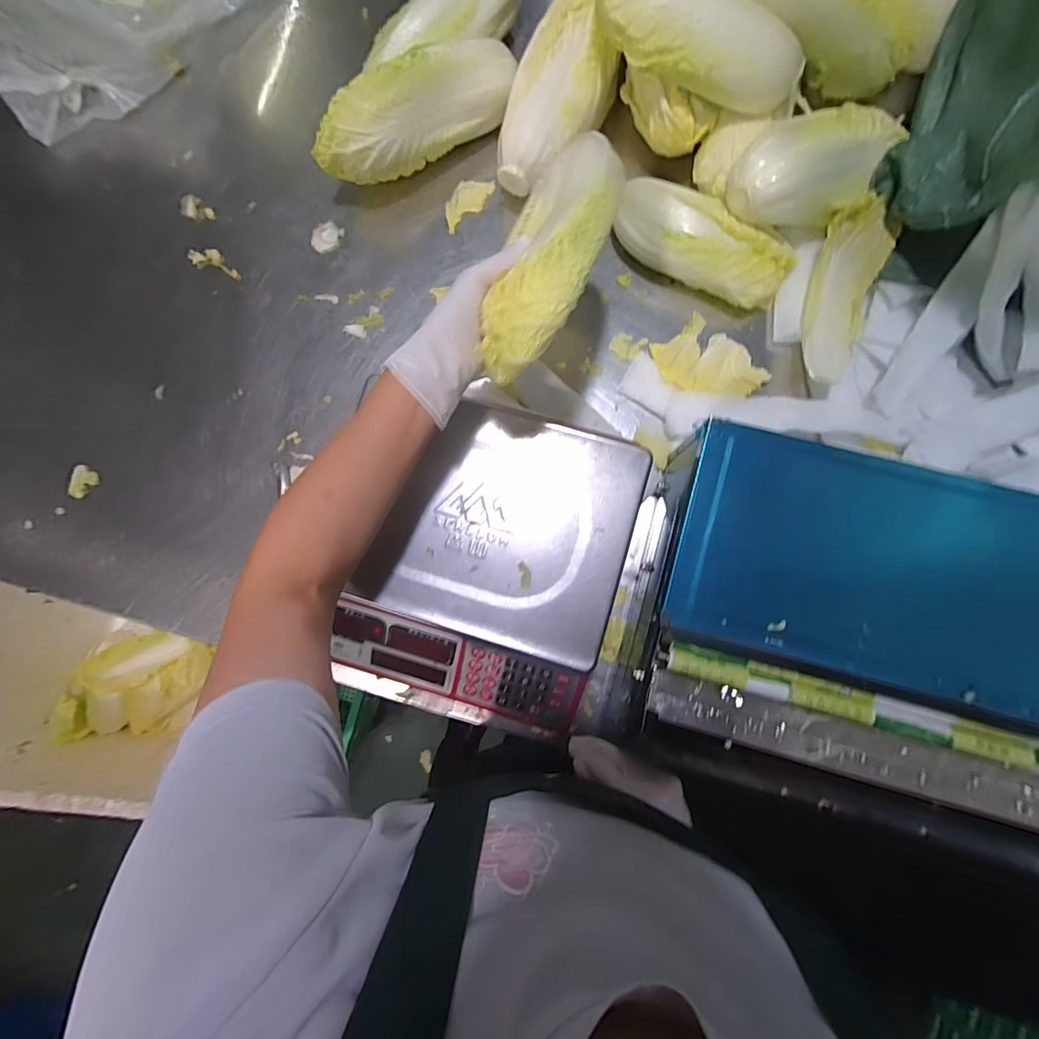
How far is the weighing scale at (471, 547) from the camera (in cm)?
48.6
